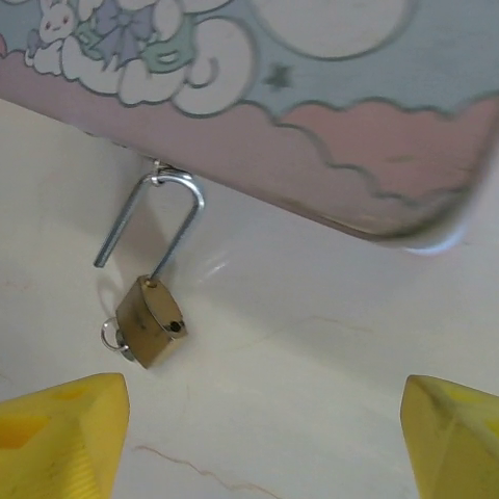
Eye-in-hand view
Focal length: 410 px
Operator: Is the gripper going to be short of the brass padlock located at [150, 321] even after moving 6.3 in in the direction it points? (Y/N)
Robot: N
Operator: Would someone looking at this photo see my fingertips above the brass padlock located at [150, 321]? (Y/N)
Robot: N
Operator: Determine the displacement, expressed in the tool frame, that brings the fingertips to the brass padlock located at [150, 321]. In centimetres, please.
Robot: 4.6 left; 2.8 down; 6.5 forward
